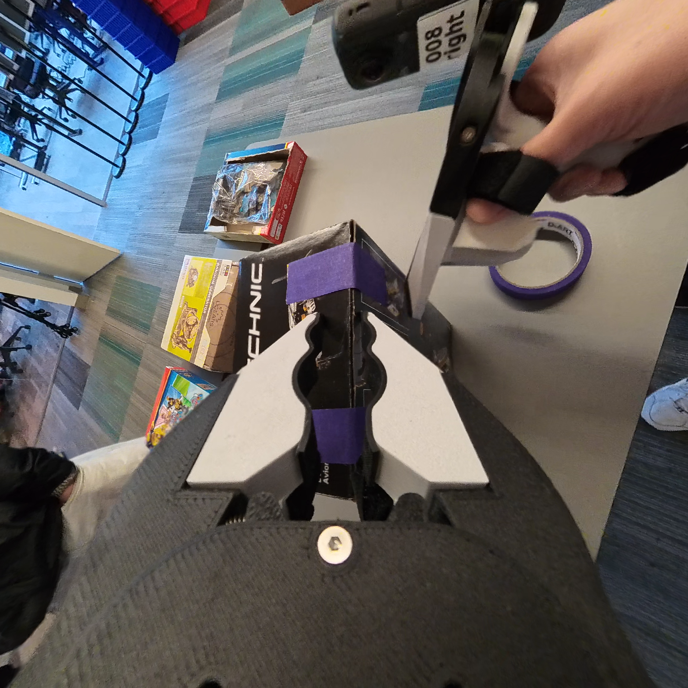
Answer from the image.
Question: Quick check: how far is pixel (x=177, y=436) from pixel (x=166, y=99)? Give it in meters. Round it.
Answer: About 4.01 meters

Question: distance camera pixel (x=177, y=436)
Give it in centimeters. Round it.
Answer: About 7 centimeters

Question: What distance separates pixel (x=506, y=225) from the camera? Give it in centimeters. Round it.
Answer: About 16 centimeters

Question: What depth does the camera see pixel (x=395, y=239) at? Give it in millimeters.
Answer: About 436 millimeters

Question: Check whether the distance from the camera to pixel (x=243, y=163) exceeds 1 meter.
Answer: No

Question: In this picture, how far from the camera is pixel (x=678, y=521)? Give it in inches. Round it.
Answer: About 29 inches

